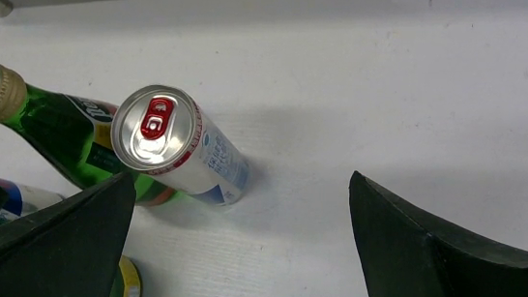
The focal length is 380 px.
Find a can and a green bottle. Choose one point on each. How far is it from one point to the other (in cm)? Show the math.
Can: at (164, 138), depth ≈ 20.7 cm
Green bottle: at (66, 127), depth ≈ 21.2 cm
Gap in the image plane ≈ 5.7 cm
Depth gap = 21.2 - 20.7 = 0.5 cm
Total distance = sqrt(gap in the image plane^2 + depth gap^2) = sqrt(5.7^2 + 0.5^2) = 5.7 cm
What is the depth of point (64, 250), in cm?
9.6
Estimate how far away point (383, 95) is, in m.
0.325
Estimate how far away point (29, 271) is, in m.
0.081
